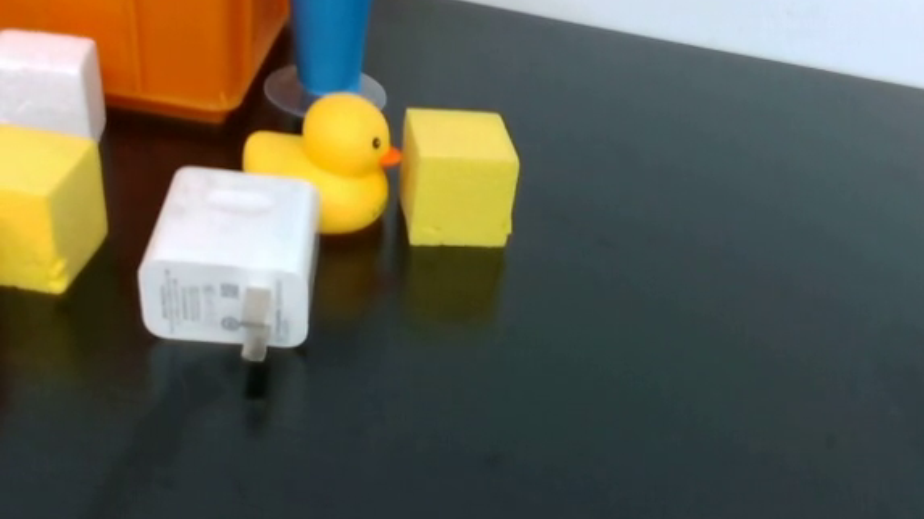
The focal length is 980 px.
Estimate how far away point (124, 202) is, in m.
0.360
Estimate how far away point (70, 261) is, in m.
0.316
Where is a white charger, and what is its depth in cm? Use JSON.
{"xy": [226, 278], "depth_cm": 29.7}
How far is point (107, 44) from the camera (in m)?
0.386
